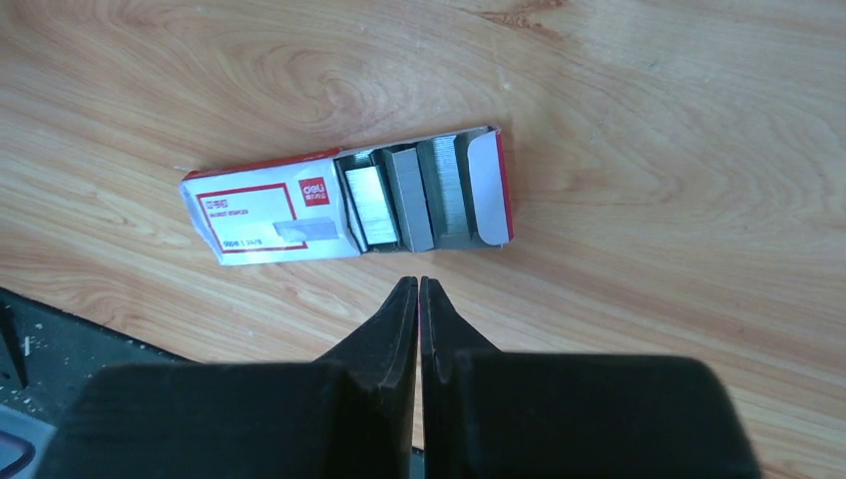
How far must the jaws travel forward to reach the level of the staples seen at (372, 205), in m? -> 0.022 metres
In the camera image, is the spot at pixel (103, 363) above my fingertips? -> no
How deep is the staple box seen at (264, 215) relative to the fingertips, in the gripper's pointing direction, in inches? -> 1.1 inches
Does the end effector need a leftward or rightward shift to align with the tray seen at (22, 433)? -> left
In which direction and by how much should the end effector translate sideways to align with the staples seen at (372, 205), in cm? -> left 1.0 centimetres
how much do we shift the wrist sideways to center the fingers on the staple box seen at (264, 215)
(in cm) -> left 5.2 centimetres
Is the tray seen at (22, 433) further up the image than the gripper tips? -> no
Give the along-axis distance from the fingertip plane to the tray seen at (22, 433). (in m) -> 0.007 metres
